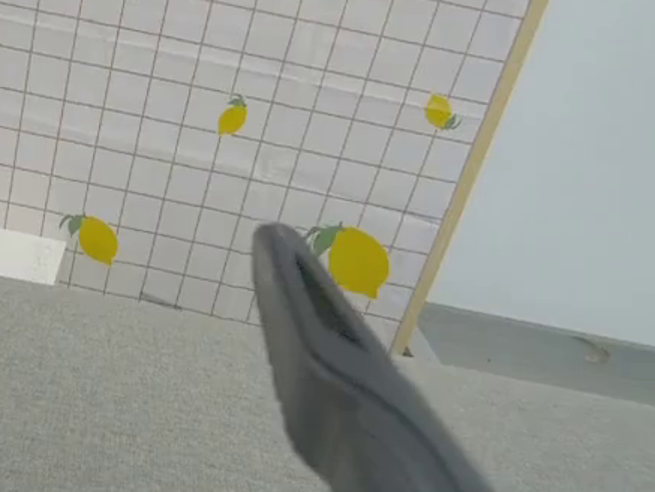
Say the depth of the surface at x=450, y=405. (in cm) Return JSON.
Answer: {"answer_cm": 46.7}
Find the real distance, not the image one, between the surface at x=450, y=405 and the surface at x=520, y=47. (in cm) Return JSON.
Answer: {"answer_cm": 59.7}
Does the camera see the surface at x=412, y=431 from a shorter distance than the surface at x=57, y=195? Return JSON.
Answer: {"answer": true}
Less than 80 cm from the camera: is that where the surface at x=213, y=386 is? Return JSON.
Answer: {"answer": true}
